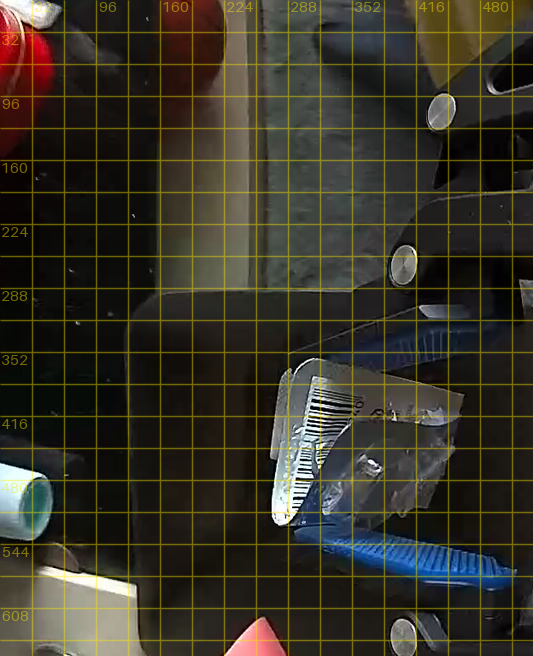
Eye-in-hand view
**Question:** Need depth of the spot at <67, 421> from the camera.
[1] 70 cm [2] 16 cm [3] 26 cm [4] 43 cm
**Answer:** 3

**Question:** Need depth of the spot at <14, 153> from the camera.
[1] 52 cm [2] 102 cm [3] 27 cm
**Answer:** 3

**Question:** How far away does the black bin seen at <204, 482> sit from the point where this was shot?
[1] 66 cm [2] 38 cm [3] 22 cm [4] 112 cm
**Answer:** 3

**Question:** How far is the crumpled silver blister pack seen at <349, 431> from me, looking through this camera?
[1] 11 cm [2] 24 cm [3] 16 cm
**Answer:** 1

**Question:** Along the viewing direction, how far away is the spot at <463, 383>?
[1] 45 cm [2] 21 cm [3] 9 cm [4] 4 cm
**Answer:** 2

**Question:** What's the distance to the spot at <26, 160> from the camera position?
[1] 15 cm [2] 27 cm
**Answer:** 2

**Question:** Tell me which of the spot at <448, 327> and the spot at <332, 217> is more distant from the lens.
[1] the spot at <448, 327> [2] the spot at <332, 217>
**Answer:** 2

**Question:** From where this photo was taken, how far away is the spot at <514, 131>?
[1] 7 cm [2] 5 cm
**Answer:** 1

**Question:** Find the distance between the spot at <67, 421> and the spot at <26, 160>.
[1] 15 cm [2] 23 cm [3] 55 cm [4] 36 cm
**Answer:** 1

